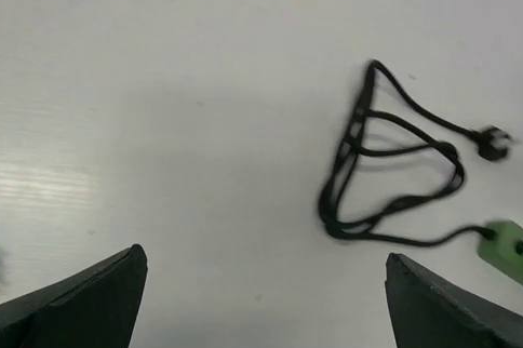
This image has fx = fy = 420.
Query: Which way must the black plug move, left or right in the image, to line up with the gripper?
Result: left
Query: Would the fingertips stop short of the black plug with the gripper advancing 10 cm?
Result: yep
